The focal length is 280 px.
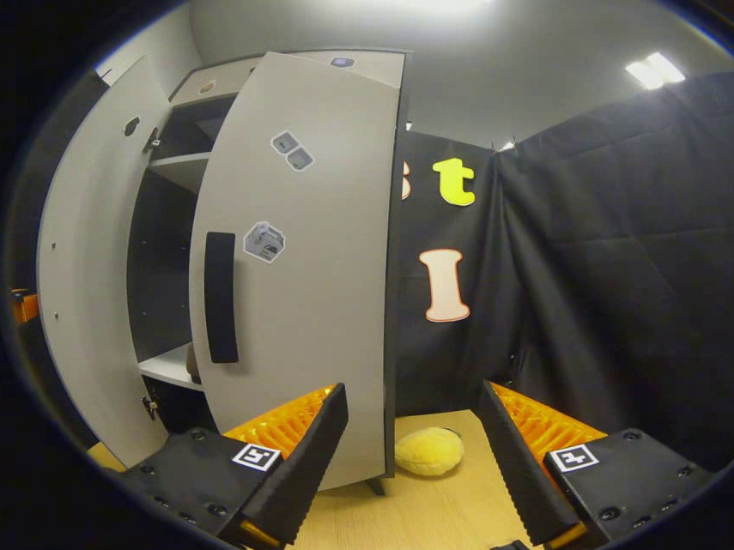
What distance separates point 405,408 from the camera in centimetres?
95.8

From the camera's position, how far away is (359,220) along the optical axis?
13.73 inches

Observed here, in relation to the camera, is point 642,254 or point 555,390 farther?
point 555,390

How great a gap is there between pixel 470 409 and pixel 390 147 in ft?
3.663

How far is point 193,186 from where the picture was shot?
57.3cm

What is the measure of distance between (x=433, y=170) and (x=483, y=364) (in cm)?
93.7

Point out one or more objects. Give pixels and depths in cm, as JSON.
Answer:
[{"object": "yellow cushion", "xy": [428, 452], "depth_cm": 48.7}]

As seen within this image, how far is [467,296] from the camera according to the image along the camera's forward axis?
3.268 feet

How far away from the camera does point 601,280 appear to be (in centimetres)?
57.7

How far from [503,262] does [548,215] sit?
0.941ft

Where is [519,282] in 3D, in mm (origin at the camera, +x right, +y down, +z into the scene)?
(595, 36, 955)

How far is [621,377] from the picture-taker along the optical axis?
441 mm

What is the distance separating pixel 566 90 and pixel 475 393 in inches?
60.98

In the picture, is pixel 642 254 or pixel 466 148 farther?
pixel 466 148

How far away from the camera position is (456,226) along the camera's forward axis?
102.9 centimetres

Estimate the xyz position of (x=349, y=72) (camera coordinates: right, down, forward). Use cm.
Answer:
(-5.0, -37.1, 32.7)

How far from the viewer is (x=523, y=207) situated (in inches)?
36.92

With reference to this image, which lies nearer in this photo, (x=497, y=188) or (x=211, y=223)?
(x=211, y=223)
